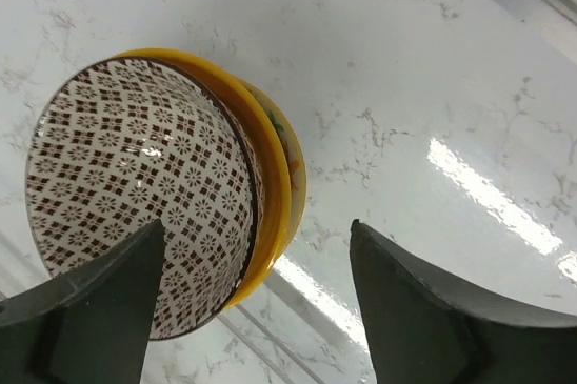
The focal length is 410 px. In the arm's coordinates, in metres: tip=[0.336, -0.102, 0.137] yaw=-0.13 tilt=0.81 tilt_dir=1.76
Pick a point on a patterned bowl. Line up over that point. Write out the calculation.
Patterned bowl: at (135, 145)
Where the gripper would land: (258, 230)
Error right in the picture ≈ -0.082 m
Error up in the picture ≈ 0.030 m
Picture right, in the arm's axes = (cos(yaw), sin(yaw)) = (cos(-0.13), sin(-0.13)) = (0.992, -0.130)
Picture up, in the arm's axes = (-sin(yaw), cos(yaw)) = (0.130, 0.992)
Move = error right × picture right + error up × picture up = -0.082 × (0.992, -0.130) + 0.030 × (0.130, 0.992) = (-0.077, 0.040) m
New position = tip + move = (0.336, -0.102) + (-0.077, 0.040) = (0.259, -0.062) m
Length of the move = √((-0.077)² + 0.040²) = 0.087 m
Lined up already (within 0.02 m)? 0.087 ≥ 0.02, so no
